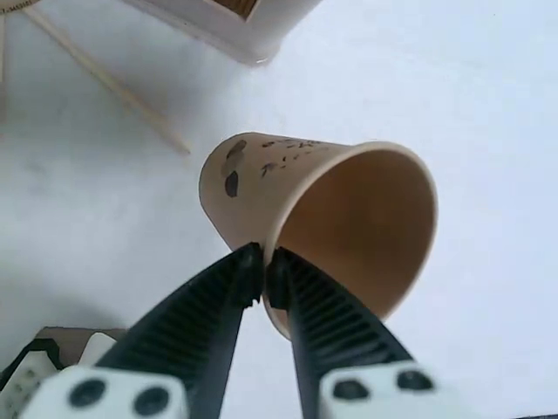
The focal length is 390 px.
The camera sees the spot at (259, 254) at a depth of 0.130 meters.
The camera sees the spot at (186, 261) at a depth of 0.255 meters.
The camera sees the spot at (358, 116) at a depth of 0.280 meters.
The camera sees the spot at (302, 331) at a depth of 0.096 meters.
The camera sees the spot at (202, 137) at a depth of 0.251 meters.
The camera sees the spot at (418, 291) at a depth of 0.306 meters.
